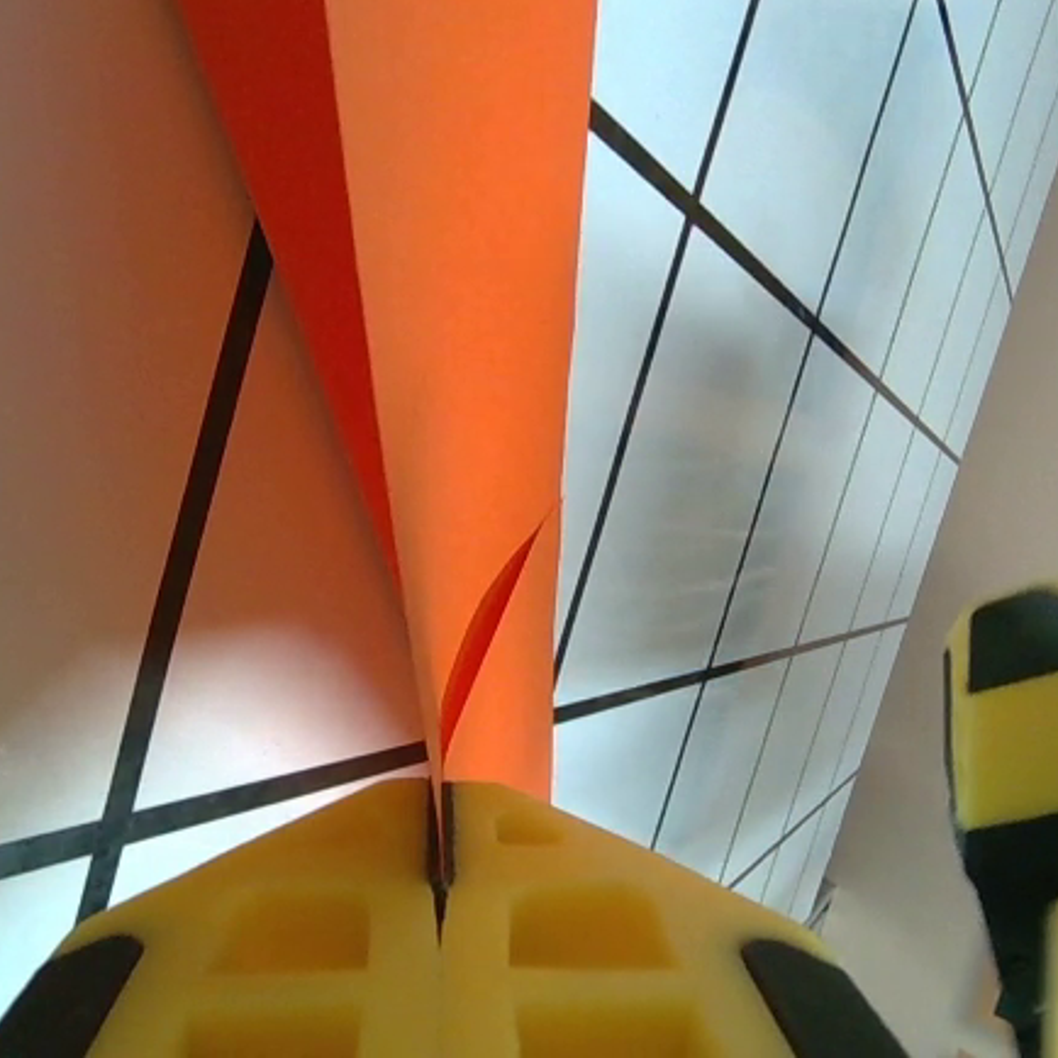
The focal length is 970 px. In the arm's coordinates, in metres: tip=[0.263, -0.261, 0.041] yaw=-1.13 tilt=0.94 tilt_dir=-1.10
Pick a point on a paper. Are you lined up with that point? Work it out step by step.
Paper: at (457, 181)
Where the gripper would land if lowered straight down: (215, 705)
Gap right in the image ~ 0.037 m
Gap up in the image ~ 0.055 m
Image right, in the arm's axes = (cos(yaw), sin(yaw)) = (cos(-1.13), sin(-1.13)) = (0.427, -0.904)
Image up, in the arm's axes = (-sin(yaw), cos(yaw)) = (0.904, 0.427)
Move = gap right * image right + gap up * image up = 0.037 * (0.427, -0.904) + 0.055 * (0.904, 0.427) = (0.066, -0.010) m
Target = tip + move = (0.263, -0.261) + (0.066, -0.010) = (0.329, -0.271) m
Distance to move = sqrt(0.066**2 + (-0.010)**2) = 0.067 m
Lined up (within 0.02 m)? 0.067 >= 0.02, so no
